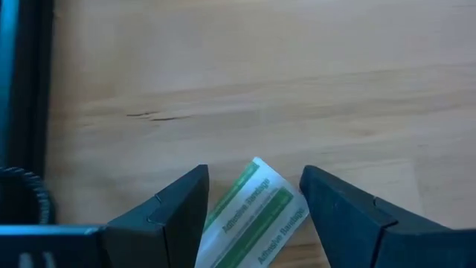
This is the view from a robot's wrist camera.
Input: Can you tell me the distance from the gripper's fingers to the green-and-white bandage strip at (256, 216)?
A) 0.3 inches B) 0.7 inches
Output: B
